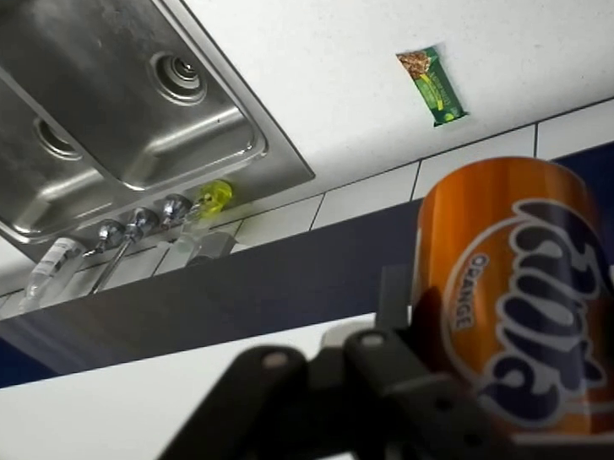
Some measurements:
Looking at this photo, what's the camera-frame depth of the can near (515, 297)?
5.2 inches
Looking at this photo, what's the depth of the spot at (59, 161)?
53.3 inches
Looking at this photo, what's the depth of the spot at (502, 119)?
35.2 inches
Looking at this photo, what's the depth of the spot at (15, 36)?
44.1 inches
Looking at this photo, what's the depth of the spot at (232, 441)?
3.8 inches
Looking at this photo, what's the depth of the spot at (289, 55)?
37.0 inches
